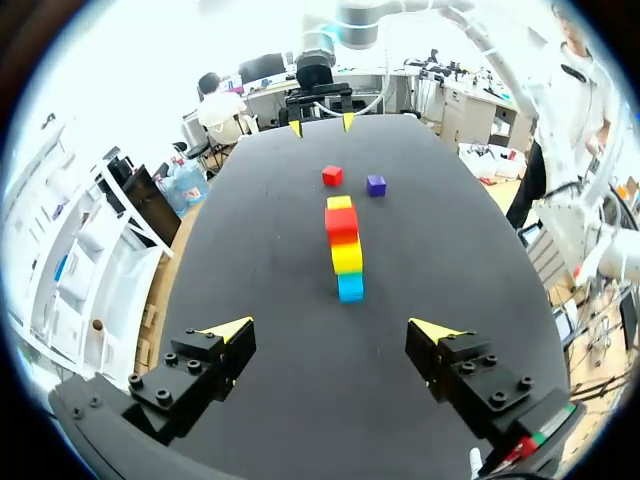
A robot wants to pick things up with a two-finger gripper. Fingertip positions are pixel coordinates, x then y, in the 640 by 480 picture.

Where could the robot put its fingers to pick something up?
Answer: [[315, 187], [348, 172]]

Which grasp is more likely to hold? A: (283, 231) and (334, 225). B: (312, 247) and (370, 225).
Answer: B

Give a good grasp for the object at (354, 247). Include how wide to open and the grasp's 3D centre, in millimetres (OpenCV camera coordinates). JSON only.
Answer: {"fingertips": [[319, 244], [368, 239]], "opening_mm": 53, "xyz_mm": [16, -3, 225]}

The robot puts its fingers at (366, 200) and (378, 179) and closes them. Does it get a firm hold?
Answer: Yes

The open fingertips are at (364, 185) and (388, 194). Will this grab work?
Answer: Yes

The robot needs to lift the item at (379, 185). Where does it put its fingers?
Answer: [[361, 190], [389, 188]]

